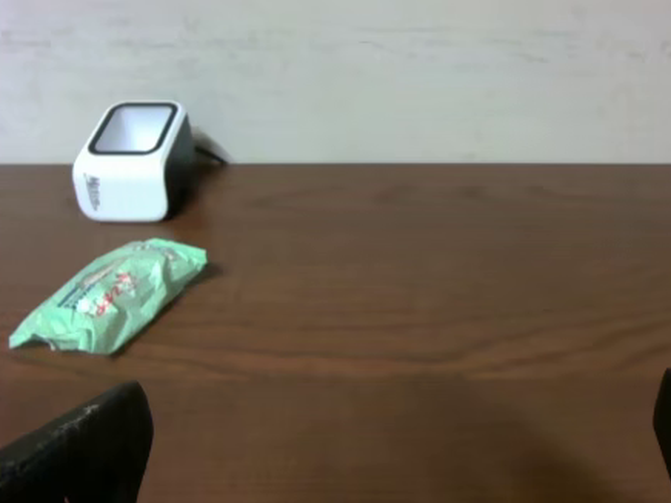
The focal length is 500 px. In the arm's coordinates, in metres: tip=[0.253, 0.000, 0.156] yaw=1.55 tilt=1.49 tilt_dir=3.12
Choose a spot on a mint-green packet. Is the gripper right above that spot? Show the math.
Mint-green packet: at (99, 309)
Spot straight below the gripper: below the picture
Gap right in the picture ≈ -0.195 m
Gap up in the picture ≈ 0.195 m
Picture right, in the arm's axes = (cos(yaw), sin(yaw)) = (cos(1.55), sin(1.55)) = (0.021, 1.000)
Picture up, in the arm's axes = (-sin(yaw), cos(yaw)) = (-1.000, 0.021)
Move = gap right × picture right + gap up × picture up = -0.195 × (0.021, 1.000) + 0.195 × (-1.000, 0.021) = (-0.199, -0.191) m
Goal = tip + move = (0.253, 0.000) + (-0.199, -0.191) = (0.054, -0.191) m
Length of the move = √((-0.199)² + (-0.191)²) = 0.276 m
Lined up (within 0.02 m)? 0.276 ≥ 0.02, so no
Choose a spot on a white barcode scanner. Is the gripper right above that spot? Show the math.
White barcode scanner: at (134, 165)
Spot straight below the gripper: below the picture
Gap right in the picture ≈ -0.242 m
Gap up in the picture ≈ 0.367 m
Picture right, in the arm's axes = (cos(yaw), sin(yaw)) = (cos(1.55), sin(1.55)) = (0.021, 1.000)
Picture up, in the arm's axes = (-sin(yaw), cos(yaw)) = (-1.000, 0.021)
Move = gap right × picture right + gap up × picture up = -0.242 × (0.021, 1.000) + 0.367 × (-1.000, 0.021) = (-0.372, -0.234) m
Goal = tip + move = (0.253, 0.000) + (-0.372, -0.234) = (-0.119, -0.234) m
Length of the move = √((-0.372)² + (-0.234)²) = 0.439 m
Lined up (within 0.02 m)? 0.439 ≥ 0.02, so no
